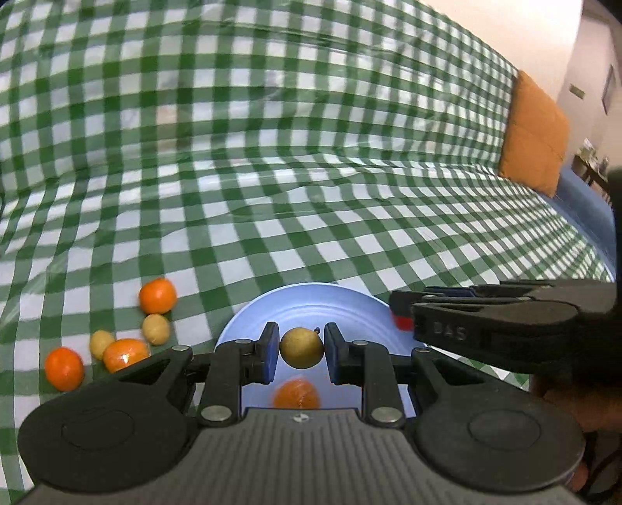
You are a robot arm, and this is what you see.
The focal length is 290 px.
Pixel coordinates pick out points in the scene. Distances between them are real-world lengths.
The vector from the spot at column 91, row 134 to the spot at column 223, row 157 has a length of 24 cm.
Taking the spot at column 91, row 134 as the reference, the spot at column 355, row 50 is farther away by 12 cm.
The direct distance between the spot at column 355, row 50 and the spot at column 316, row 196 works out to 32 cm.
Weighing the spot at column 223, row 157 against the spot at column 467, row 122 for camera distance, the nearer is the spot at column 223, row 157.
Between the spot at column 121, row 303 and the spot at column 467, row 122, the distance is 90 cm.
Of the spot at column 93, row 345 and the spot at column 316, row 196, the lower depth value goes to the spot at column 93, row 345.
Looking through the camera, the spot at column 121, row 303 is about 25 cm away.
